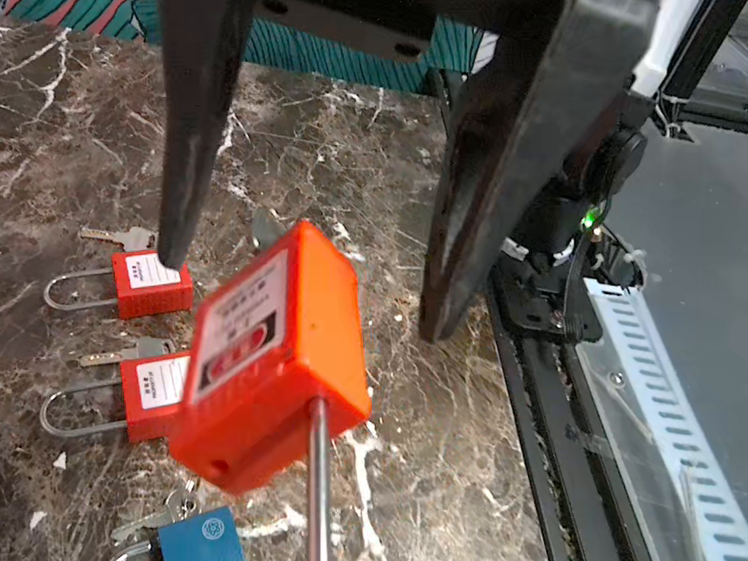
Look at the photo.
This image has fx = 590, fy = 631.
the orange padlock at (x=276, y=348) how wide
about 4.8cm
i need the depth for the dull metal key at (x=136, y=239)
about 41.9cm
